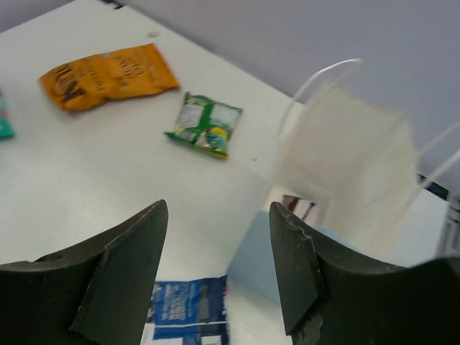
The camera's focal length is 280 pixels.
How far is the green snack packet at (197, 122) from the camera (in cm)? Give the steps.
Real size ≈ 11.9 cm
Edge pixels: (178, 116), (232, 133)
Size in pixels = √((232 - 178)² + (133 - 116)²) = 57 px
Depth = focal length × real size / size in pixels = 280 × 11.9 / 57 = 58.5 cm
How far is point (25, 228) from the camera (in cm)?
46.6
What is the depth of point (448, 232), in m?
0.576
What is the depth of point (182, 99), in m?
0.654
